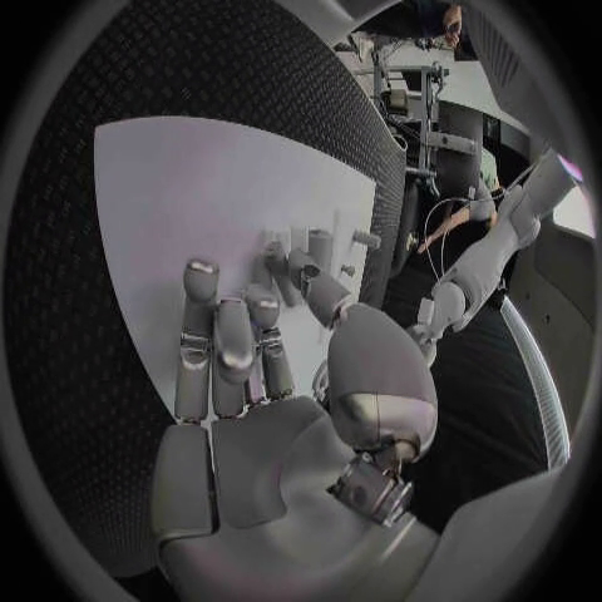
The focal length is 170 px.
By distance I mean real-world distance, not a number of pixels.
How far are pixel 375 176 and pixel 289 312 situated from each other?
11.48 inches

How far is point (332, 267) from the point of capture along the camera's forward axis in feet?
0.76

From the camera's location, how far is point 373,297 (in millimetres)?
529

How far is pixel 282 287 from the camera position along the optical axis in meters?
0.14

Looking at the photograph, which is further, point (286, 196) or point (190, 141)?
point (286, 196)

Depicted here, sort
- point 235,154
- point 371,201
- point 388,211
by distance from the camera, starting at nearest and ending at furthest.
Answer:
point 235,154, point 371,201, point 388,211

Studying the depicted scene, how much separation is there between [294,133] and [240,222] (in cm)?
8.7

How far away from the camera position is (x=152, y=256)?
0.08 m

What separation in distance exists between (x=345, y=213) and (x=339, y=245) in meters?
0.04

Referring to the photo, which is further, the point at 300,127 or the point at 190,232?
the point at 300,127

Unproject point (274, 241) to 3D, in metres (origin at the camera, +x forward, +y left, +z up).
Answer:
(0.141, 0.021, 0.040)

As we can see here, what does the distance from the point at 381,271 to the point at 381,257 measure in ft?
0.21

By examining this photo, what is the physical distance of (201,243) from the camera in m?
0.10

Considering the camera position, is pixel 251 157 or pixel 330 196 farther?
pixel 330 196

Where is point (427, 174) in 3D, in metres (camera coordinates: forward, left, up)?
(0.772, -0.818, 0.630)

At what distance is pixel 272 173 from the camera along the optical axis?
0.407ft

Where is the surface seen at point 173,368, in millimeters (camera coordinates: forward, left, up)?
(102, 94, -42)

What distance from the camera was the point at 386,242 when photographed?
1.616 ft

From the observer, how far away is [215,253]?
0.11 metres

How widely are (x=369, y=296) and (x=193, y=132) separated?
19.71 inches

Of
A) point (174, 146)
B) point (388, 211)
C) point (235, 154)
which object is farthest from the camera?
point (388, 211)

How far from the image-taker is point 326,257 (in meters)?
0.16

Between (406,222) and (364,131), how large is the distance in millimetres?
1222
